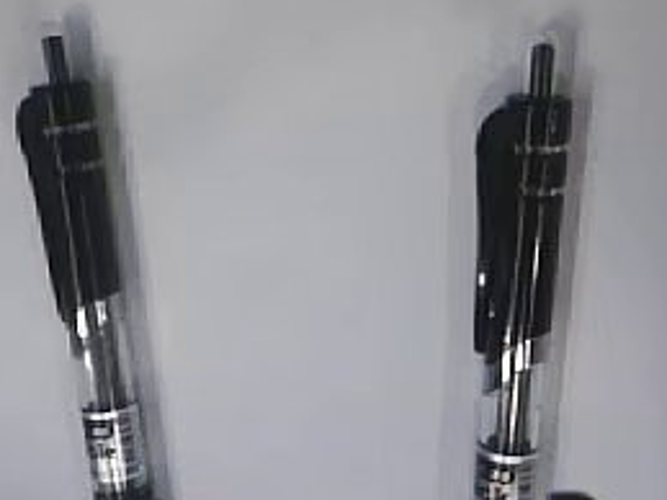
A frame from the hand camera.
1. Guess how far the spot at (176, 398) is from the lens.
About 26.1 cm
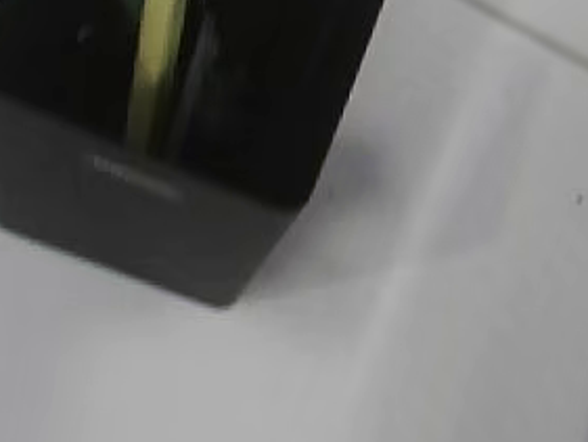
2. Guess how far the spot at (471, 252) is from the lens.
About 33.5 cm
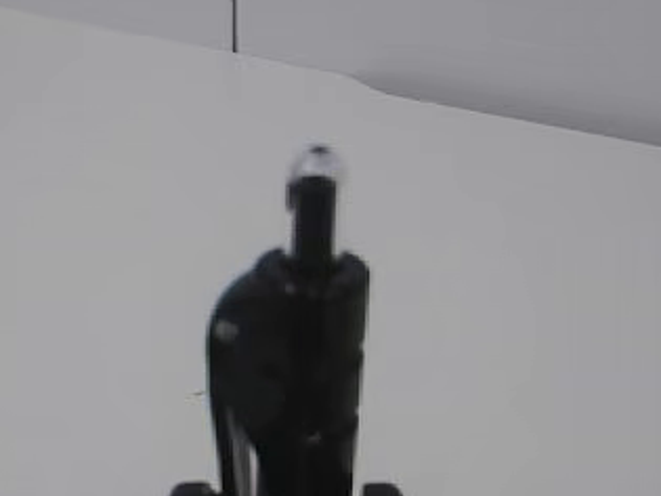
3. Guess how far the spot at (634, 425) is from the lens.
About 46.3 cm
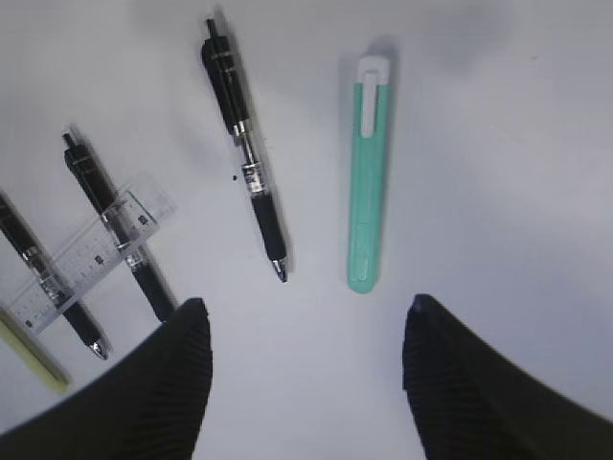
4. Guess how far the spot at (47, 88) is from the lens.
About 28.5 cm
